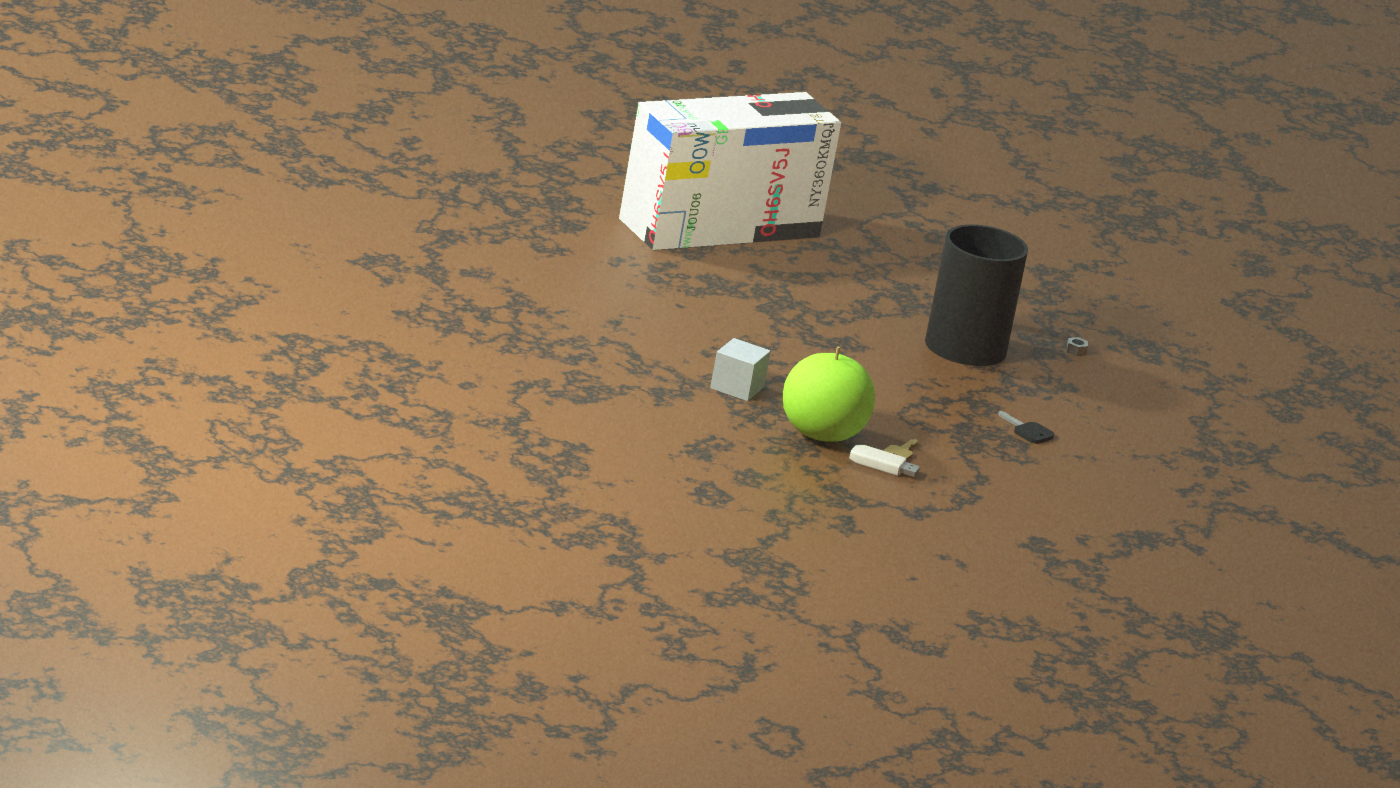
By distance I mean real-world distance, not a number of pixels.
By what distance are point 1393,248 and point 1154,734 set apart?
96.5 cm

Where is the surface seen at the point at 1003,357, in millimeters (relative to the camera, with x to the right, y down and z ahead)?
(242, -29, 4144)

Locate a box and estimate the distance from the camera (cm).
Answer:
(729, 170), 422.6 cm

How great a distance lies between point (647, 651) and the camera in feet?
11.878

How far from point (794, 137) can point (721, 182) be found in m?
0.072

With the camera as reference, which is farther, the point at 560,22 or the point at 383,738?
the point at 560,22

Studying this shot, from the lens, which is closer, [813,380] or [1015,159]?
[813,380]

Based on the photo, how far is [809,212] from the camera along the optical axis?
4.286 m

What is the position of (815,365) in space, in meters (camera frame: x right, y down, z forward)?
(0.088, -0.022, 3.937)

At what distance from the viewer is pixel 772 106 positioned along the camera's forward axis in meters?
4.262

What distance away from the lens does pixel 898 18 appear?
4.777 meters

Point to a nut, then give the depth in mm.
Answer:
(1077, 346), 4172 mm

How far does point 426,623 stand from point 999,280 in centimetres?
69.7

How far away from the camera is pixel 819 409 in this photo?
12.878 feet

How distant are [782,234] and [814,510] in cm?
48.0

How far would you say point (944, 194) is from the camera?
4427 millimetres

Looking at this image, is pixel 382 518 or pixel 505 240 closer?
pixel 382 518

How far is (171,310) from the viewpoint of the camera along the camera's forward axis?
398.4 centimetres

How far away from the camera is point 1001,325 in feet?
13.518
